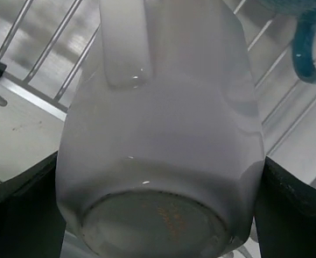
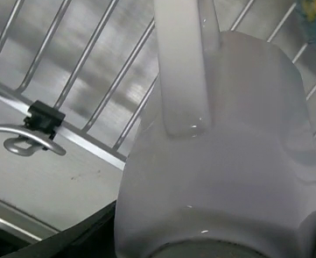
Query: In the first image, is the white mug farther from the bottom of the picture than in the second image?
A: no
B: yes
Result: B: yes
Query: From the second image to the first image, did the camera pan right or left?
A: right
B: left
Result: A: right
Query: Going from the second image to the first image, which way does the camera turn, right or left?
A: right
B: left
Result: A: right
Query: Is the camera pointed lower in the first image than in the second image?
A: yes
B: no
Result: A: yes
